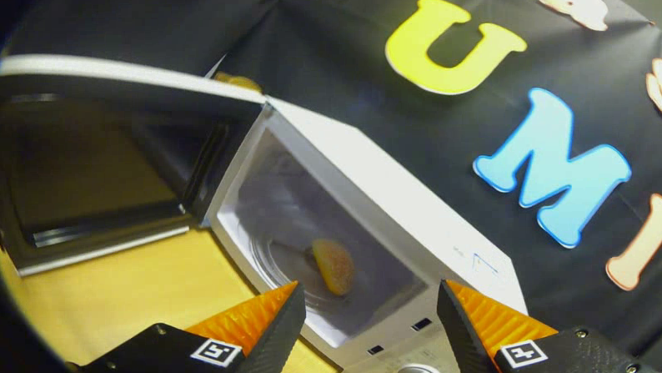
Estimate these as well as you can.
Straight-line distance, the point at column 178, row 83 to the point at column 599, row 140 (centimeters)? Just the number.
78.2
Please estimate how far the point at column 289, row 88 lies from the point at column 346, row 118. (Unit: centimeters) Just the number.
23.4
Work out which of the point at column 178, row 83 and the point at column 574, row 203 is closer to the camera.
point at column 178, row 83
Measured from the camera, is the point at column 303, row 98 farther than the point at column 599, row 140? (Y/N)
Y
